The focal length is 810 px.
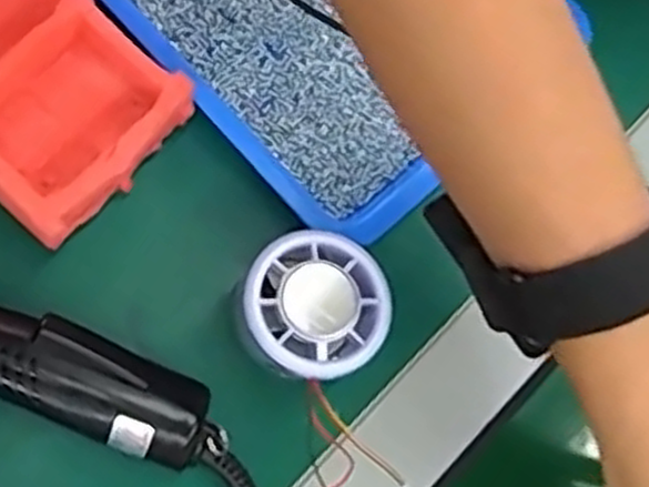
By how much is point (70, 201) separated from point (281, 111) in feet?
0.40

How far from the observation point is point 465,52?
26.7 cm

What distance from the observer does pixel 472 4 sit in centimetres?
26.2

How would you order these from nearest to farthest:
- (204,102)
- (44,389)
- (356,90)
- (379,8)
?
1. (379,8)
2. (44,389)
3. (204,102)
4. (356,90)

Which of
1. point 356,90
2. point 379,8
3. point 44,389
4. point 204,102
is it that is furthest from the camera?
point 356,90

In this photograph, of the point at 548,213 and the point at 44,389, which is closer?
the point at 548,213

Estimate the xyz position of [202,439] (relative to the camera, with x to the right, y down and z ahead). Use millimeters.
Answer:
(-52, 82, 348)

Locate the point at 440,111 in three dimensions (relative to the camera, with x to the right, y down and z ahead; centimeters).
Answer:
(3.5, -4.4, 28.1)

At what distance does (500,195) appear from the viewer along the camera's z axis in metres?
0.28

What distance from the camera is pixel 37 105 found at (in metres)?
0.37

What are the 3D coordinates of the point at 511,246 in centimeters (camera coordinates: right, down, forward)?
(5.6, 0.0, 28.8)

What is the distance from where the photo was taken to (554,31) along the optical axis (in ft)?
0.90

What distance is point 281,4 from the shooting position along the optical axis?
1.370ft

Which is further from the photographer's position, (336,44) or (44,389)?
(336,44)

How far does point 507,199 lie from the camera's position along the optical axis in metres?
0.28

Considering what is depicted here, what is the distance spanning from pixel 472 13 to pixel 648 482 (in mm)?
152

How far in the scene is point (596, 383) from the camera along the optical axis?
287 mm

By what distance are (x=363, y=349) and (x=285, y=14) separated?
0.18 meters

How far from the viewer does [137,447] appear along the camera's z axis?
0.34 m

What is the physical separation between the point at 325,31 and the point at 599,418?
0.720 feet

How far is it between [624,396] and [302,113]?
0.19 metres

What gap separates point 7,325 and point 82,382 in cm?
4.1
